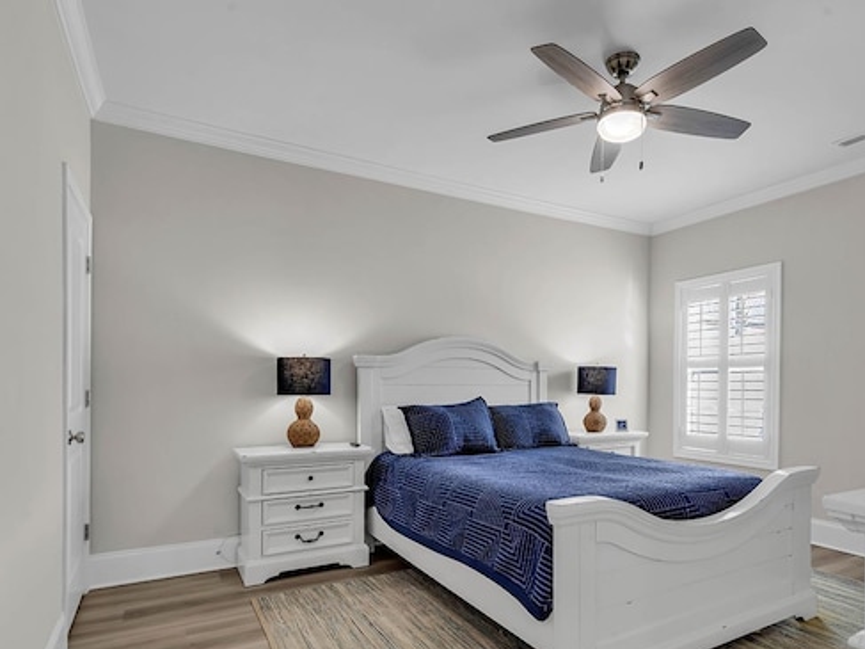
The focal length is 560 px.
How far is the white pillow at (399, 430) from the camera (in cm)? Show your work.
Edges: (391, 405), (400, 455)
Real span: about 34.5 cm
Span in pixels = sqrt((400 - 391)^2 + (455 - 405)^2) = 51 px
Distance = focal length * real span / span in pixels = 560 * 34.5 / 51 = 378.8 cm
